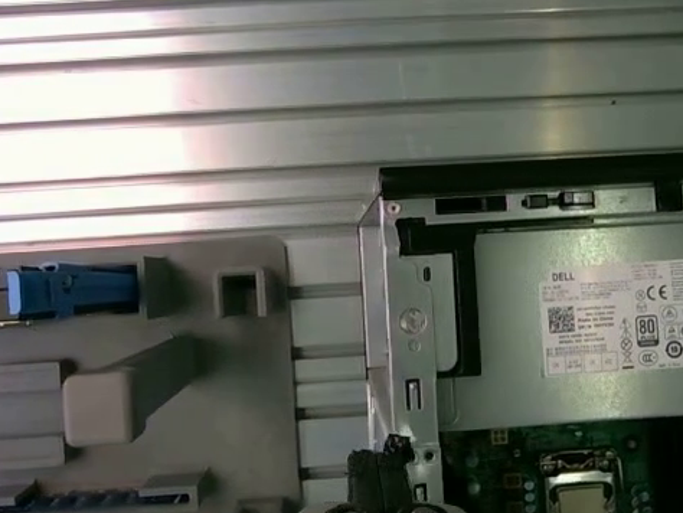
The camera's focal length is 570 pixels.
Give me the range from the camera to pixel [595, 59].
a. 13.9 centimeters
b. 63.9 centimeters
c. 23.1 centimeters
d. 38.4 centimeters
d

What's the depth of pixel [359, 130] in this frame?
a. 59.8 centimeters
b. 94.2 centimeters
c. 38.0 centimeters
c

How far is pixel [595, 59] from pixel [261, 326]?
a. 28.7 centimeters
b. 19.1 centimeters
a

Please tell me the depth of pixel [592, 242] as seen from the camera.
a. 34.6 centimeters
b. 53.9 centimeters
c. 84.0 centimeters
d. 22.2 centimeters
d

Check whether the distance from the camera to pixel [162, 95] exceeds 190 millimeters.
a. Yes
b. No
a

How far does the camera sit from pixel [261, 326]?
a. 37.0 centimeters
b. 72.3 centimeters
a

